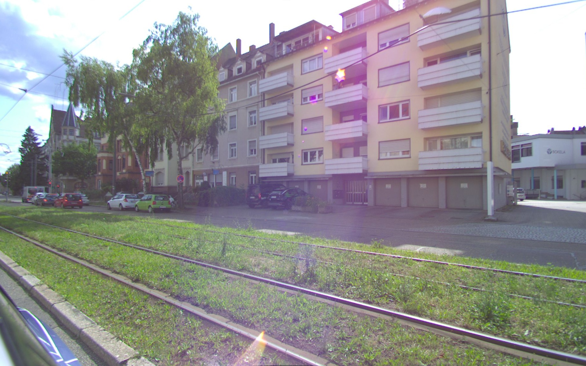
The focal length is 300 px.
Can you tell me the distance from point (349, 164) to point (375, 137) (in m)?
2.92

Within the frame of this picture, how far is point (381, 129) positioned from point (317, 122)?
6211 mm

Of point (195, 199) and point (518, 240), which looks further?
point (195, 199)

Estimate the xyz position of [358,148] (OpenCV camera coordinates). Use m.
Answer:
(6.12, -2.81, 26.45)

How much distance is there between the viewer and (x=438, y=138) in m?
21.7

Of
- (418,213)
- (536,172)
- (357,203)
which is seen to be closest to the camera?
(418,213)

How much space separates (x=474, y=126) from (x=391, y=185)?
6.72 meters

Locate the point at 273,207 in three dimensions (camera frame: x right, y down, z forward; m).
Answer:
(-1.18, 1.98, 23.83)

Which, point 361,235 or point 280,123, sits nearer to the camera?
point 361,235

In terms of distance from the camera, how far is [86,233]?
10844 mm

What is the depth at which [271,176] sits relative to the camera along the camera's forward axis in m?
29.8

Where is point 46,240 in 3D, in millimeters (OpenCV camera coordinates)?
(-7106, 1661, 8952)

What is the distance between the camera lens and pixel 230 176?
3562cm

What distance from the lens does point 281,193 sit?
22.7m

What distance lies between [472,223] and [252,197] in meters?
15.8

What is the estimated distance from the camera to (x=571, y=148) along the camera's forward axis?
50175mm

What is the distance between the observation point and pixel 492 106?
19.2 m

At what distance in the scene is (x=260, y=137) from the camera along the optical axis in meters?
30.9

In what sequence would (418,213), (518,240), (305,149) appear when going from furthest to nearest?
(305,149), (418,213), (518,240)

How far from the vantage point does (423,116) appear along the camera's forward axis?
2077cm

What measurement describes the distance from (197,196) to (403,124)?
72.0 feet

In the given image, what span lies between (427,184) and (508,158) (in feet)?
31.3

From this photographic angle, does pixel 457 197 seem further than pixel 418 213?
Yes
